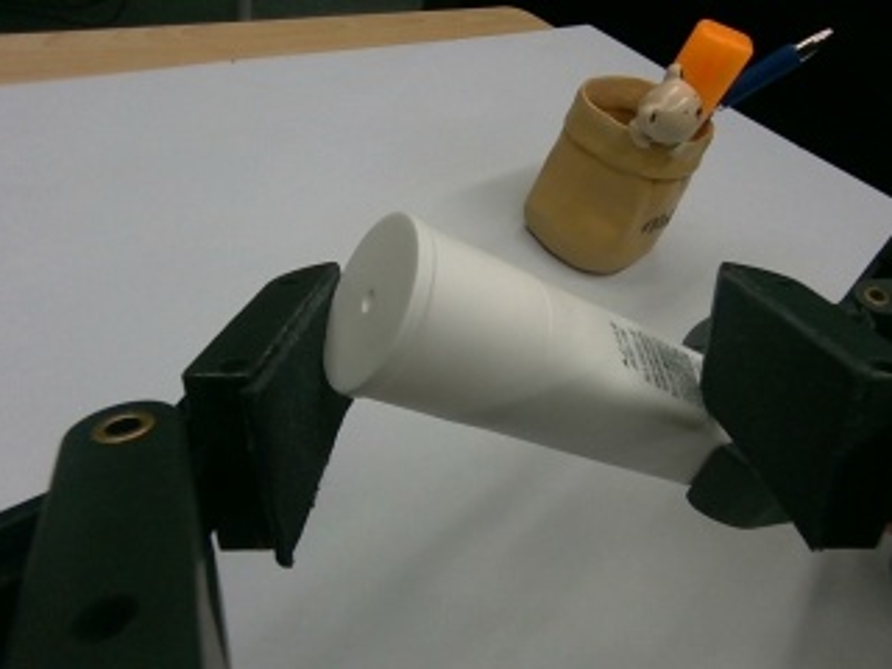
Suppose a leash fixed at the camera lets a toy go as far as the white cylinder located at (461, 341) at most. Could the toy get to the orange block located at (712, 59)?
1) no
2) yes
1) no

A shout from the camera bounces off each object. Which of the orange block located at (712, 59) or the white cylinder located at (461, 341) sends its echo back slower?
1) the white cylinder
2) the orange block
2) the orange block

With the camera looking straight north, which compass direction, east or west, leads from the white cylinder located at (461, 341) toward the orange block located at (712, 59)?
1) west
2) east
2) east

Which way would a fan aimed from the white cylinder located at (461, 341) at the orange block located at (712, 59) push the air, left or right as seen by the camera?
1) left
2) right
2) right

